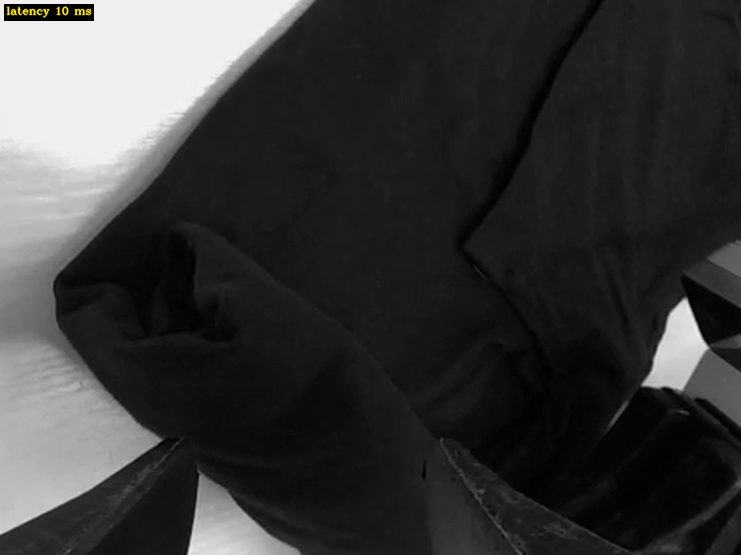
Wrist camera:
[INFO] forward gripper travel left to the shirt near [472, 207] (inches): 5
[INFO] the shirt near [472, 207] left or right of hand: right
